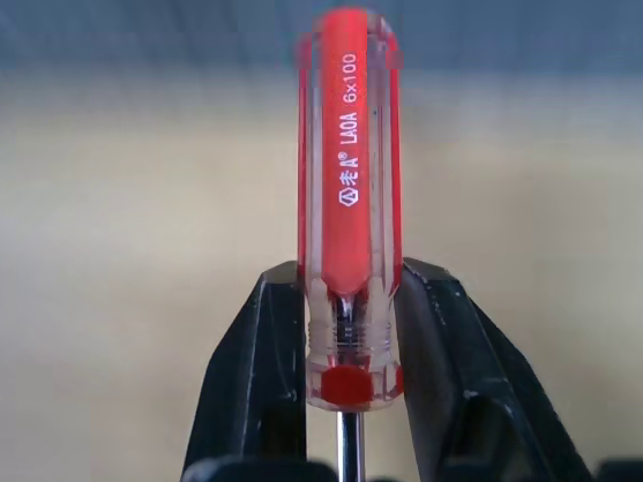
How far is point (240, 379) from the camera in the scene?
0.214 feet

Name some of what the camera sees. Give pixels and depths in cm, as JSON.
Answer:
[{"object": "slim red-handled screwdriver", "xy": [349, 178], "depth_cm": 9.9}]

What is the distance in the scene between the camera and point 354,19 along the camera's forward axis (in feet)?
0.358

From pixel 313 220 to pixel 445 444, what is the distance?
53 millimetres

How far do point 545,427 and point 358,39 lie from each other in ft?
0.292

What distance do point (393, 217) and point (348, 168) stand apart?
1.5 cm

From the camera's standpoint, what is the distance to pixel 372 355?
0.304 feet

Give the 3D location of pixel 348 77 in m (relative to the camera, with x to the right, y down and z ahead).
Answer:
(0.006, -0.038, 0.105)

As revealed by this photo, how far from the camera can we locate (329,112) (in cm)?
10.4

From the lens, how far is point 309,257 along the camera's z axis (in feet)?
0.322

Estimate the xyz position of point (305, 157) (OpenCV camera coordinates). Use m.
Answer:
(-0.004, -0.020, 0.108)

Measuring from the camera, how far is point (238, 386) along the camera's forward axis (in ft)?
0.211

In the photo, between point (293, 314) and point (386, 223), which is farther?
point (386, 223)

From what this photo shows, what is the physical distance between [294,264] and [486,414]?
5.4 cm

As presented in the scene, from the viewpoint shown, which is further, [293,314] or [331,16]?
[331,16]

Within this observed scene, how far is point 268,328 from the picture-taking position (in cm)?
7.5

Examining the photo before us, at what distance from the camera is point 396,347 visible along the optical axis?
10.0 centimetres
